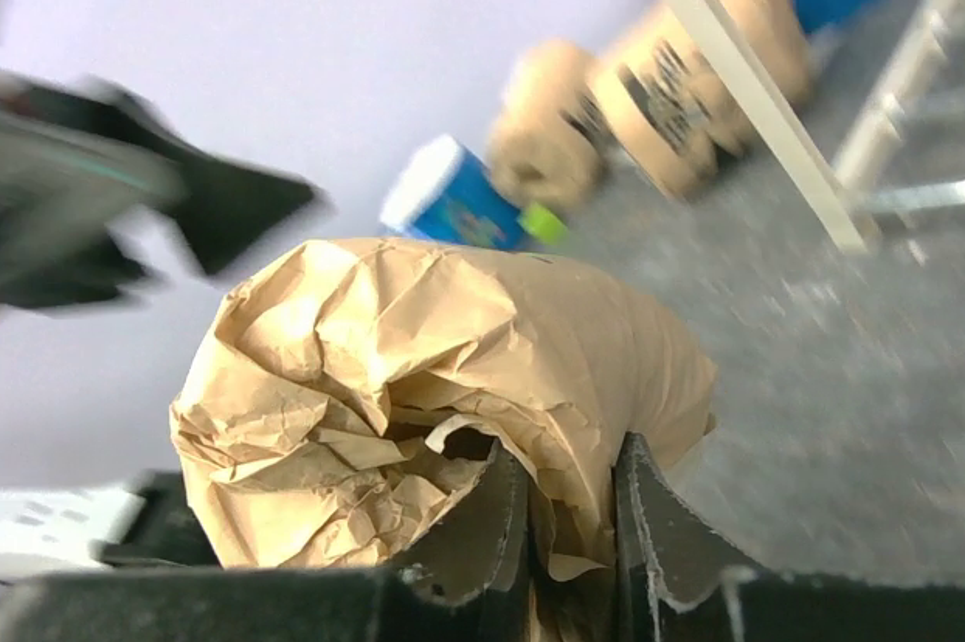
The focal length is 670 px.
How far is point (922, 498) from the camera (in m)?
0.248
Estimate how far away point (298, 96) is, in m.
0.692
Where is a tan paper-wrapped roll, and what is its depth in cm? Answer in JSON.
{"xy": [545, 158], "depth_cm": 57.6}
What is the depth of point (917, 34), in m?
0.351
